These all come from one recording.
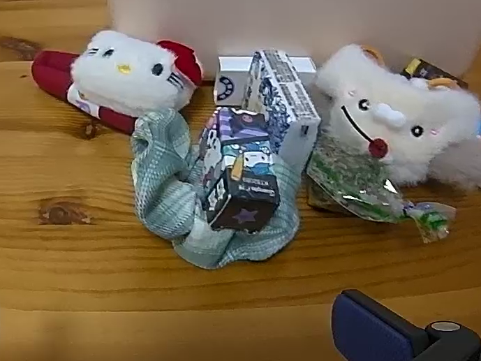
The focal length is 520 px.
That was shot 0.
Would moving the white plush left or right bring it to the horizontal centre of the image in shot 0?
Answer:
left
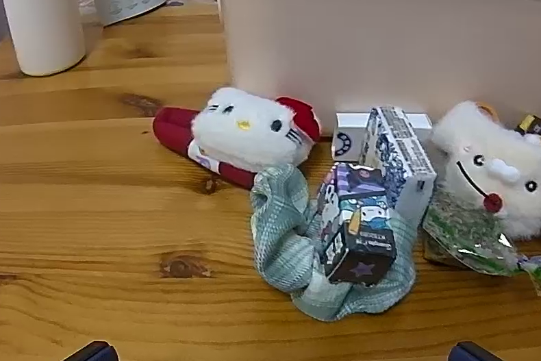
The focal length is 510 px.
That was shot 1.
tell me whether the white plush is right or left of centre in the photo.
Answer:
right
